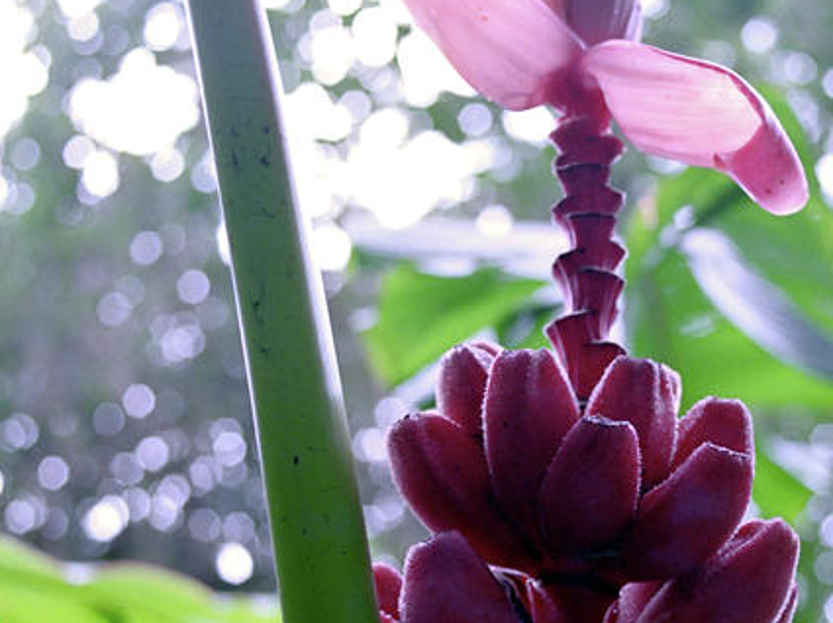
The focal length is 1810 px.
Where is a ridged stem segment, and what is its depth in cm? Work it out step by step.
Position in the image: (587, 247)
Opposite edges: (583, 400), (587, 106)
Size in the image = √((587 − 583)² + (400 − 106)²) = 294 px
Physical size ≈ 7.5 cm
Depth = focal length × physical size / size in the image = 1810 × 7.5 / 294 = 46.2 cm
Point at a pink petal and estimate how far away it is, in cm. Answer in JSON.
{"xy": [457, 2], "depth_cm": 45.3}
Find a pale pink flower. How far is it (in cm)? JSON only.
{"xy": [549, 12], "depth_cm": 45.8}
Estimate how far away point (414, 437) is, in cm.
42.5
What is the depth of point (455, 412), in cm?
44.6
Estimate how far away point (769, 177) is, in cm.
46.4
